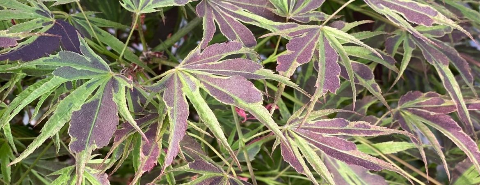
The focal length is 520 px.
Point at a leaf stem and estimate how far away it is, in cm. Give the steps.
Position in the image: (129, 37)
Edge pixels: (119, 62), (138, 13)
Span in pixels = sqrt((138 - 119)^2 + (62 - 13)^2) = 53 px
Physical span ≈ 2.4 cm
Depth = focal length * physical span / span in pixels = 520 * 2.4 / 53 = 23.5 cm
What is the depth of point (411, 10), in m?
0.244
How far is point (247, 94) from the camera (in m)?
0.215
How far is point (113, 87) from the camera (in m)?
0.223
